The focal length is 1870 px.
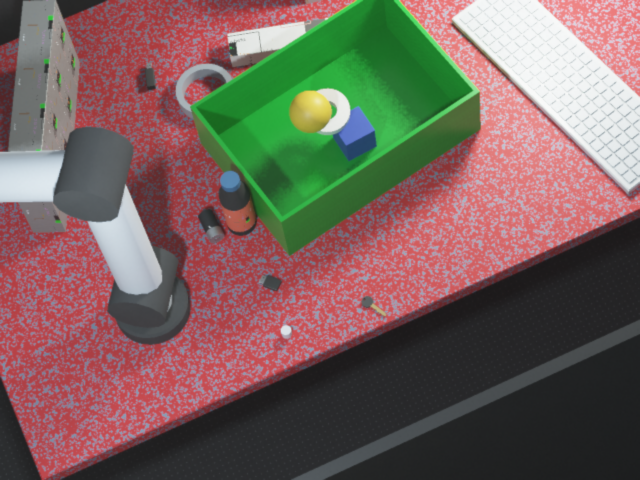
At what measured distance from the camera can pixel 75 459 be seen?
2.85 meters

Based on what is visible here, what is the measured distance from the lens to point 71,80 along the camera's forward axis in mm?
3101

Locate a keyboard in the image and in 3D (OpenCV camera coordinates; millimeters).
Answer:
(561, 80), at (394, -261, 3049)

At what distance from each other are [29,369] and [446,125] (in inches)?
29.93

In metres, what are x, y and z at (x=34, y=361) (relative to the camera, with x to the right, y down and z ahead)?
(-0.448, 0.191, 2.929)

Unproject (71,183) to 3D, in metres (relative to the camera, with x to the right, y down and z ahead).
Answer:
(-0.332, -0.076, 2.495)

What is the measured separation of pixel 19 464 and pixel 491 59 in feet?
4.03

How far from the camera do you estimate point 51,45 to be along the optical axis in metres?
2.96

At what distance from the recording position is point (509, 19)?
10.205 ft

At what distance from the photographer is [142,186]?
3052mm

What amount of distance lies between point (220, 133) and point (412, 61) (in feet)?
1.12

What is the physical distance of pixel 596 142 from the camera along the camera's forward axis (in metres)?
2.99

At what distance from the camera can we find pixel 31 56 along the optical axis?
295.5 centimetres

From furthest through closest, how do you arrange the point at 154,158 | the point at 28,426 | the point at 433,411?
the point at 433,411
the point at 154,158
the point at 28,426

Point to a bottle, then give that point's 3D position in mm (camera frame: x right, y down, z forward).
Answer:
(236, 204), at (-130, -55, 2902)

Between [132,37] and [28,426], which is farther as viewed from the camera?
[132,37]

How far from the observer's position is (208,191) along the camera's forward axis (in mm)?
3036

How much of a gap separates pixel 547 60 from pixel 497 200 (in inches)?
10.39

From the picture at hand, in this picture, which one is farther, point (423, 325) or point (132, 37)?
point (423, 325)
